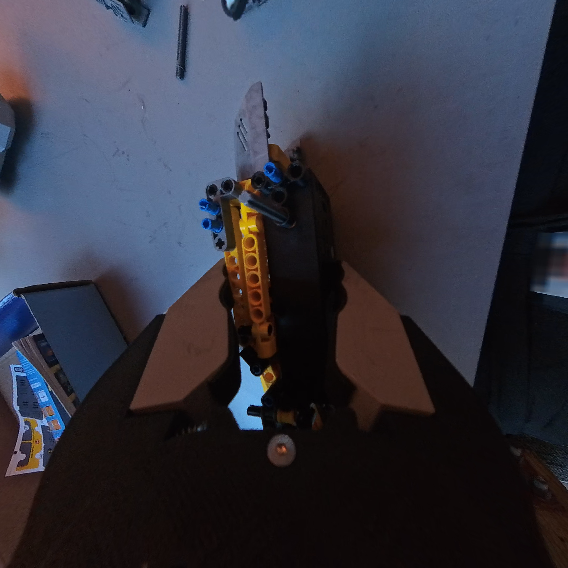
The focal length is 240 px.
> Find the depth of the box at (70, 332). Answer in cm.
19.1 centimeters or so.
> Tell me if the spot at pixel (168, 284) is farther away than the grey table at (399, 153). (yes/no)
yes
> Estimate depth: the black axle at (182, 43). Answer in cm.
Maybe 16.6 centimeters.
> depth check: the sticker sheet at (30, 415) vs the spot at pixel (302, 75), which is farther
The sticker sheet at (30, 415) lies farther out.
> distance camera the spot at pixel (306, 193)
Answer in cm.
Estimated at 10.6 centimeters.
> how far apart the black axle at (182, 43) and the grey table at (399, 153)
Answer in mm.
Just about 169 millimeters.
